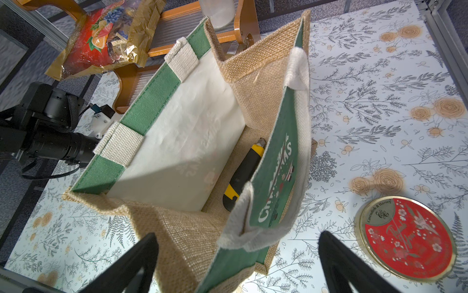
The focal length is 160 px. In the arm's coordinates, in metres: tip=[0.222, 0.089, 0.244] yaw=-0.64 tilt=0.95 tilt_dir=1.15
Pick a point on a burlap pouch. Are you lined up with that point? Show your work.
Burlap pouch: at (200, 265)
Going straight down, the gripper lands at: (237, 241)
Gap right in the picture ~ -0.042 m
Gap up in the picture ~ -0.017 m
Picture right, in the arm's axes = (cos(yaw), sin(yaw)) = (cos(-0.64), sin(-0.64)) = (0.802, -0.597)
Picture up, in the arm's axes = (-sin(yaw), cos(yaw)) = (0.597, 0.802)
Move = gap right * picture right + gap up * picture up = -0.042 * (0.802, -0.597) + (-0.017) * (0.597, 0.802) = (-0.044, 0.011) m
Target = tip + move = (0.222, 0.089) + (-0.044, 0.011) = (0.178, 0.100) m
Distance to move = sqrt((-0.044)**2 + 0.011**2) = 0.045 m
Lined up (within 0.02 m)? 0.045 >= 0.02, so no
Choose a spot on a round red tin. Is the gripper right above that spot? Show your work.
Round red tin: at (403, 235)
Going straight down, the gripper lands at: (237, 241)
Gap right in the picture ~ 0.177 m
Gap up in the picture ~ 0.003 m
Picture right, in the arm's axes = (cos(yaw), sin(yaw)) = (cos(-0.64), sin(-0.64)) = (0.802, -0.597)
Picture up, in the arm's axes = (-sin(yaw), cos(yaw)) = (0.597, 0.802)
Move = gap right * picture right + gap up * picture up = 0.177 * (0.802, -0.597) + 0.003 * (0.597, 0.802) = (0.144, -0.103) m
Target = tip + move = (0.222, 0.089) + (0.144, -0.103) = (0.366, -0.014) m
Distance to move = sqrt(0.144**2 + (-0.103)**2) = 0.177 m
Lined up (within 0.02 m)? 0.177 >= 0.02, so no
